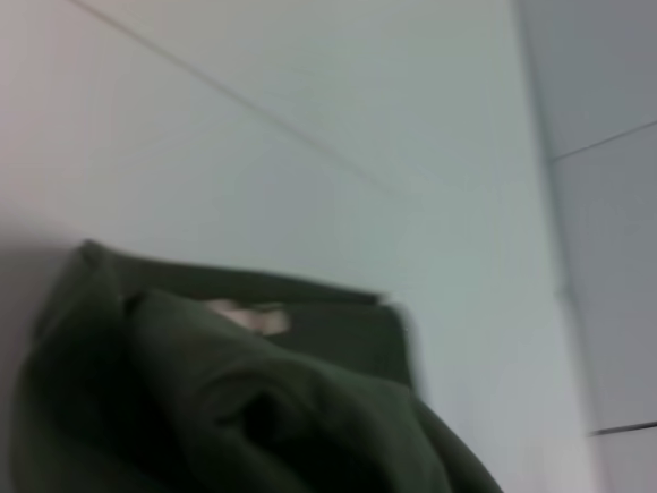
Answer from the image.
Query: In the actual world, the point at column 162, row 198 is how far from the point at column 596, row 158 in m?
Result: 0.76m.
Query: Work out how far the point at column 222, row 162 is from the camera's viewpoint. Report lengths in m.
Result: 0.40m.
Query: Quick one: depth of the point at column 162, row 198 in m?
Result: 0.36m.
